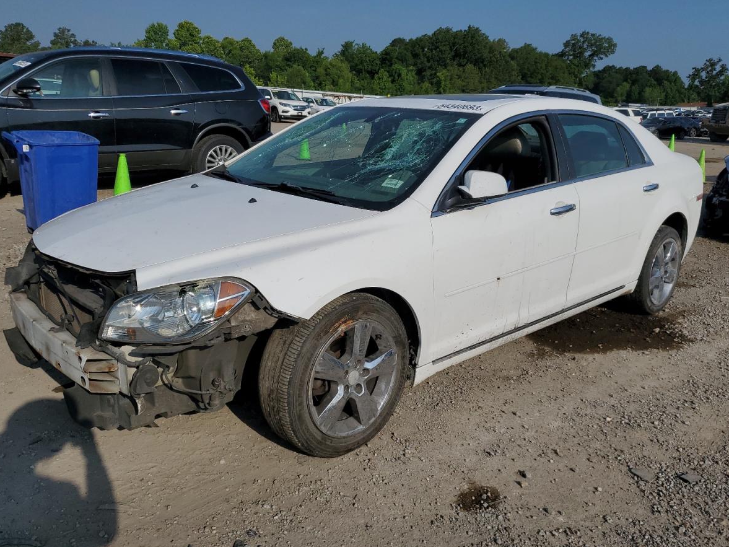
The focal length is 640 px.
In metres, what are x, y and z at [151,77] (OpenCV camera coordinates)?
(-2.86, -2.63, 8.59)

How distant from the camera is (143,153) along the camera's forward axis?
8.49 m

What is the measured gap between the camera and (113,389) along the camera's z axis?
8.72 feet

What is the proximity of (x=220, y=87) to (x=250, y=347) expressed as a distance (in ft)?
23.2

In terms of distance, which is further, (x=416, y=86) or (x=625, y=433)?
(x=416, y=86)

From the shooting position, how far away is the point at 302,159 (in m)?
4.08

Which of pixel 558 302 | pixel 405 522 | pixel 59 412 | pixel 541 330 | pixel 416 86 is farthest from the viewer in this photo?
pixel 416 86

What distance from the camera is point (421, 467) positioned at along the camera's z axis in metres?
3.14

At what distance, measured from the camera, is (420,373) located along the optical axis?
11.3 feet

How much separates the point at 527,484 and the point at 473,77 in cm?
7811

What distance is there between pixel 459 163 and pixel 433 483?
1.63 m

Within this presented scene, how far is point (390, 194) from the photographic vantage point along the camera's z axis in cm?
334

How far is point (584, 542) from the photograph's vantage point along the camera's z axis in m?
2.66

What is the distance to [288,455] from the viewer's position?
319cm

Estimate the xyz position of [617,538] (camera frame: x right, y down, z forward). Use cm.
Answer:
(105, 110, 270)

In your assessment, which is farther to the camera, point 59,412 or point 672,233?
point 672,233

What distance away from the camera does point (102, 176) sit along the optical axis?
335 inches

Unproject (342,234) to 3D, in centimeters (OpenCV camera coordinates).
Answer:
(-10, -18, 299)

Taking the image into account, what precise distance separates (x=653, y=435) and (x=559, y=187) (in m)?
1.52

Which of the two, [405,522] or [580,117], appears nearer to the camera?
[405,522]

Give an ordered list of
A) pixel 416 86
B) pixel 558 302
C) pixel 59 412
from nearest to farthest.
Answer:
pixel 59 412
pixel 558 302
pixel 416 86

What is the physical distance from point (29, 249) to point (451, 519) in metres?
2.57

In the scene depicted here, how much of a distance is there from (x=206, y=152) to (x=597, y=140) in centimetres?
596
